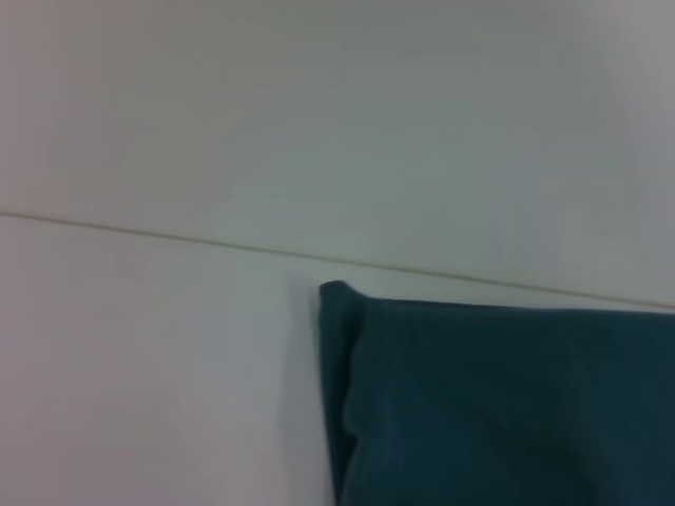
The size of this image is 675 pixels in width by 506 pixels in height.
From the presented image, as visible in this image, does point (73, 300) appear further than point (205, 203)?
No

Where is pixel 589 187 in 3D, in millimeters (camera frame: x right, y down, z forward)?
(168, -46, 423)

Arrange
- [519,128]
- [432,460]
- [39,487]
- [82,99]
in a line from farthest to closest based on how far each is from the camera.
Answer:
[519,128]
[82,99]
[432,460]
[39,487]

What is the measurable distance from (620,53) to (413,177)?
321mm

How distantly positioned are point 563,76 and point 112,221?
15.10 inches

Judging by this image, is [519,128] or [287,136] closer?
[287,136]

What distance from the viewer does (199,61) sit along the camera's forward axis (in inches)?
15.56

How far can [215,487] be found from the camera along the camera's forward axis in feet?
0.756

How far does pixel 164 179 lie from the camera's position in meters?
0.323

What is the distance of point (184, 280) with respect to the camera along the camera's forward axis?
0.285 meters

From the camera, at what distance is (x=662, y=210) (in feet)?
1.410

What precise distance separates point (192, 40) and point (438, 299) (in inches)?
9.01

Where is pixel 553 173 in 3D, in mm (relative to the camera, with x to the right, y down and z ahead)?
(145, -55, 421)

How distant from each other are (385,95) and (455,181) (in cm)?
8.3

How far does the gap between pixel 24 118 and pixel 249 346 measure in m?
0.167

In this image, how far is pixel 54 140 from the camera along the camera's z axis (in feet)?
1.047

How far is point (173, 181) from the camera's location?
0.323m

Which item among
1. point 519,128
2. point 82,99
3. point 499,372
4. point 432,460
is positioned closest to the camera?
point 432,460

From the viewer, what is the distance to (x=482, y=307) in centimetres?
32.4

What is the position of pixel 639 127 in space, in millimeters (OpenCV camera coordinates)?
(237, -100, 498)

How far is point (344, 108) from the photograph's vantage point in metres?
0.405

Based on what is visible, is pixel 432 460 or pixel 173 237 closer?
pixel 432 460

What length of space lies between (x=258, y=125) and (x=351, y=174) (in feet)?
0.200
